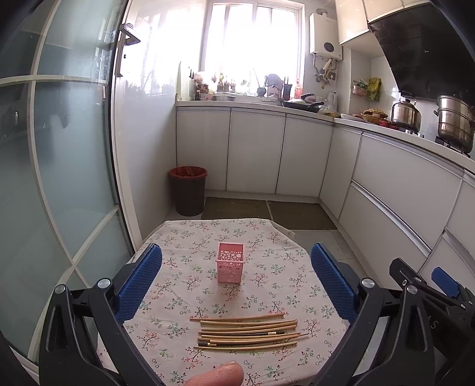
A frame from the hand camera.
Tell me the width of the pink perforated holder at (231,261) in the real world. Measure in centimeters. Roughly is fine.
7 centimeters
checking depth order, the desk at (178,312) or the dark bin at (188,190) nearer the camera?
The desk
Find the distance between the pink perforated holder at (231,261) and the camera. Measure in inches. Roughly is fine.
18 inches
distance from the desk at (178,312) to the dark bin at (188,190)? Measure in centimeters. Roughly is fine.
88 centimeters
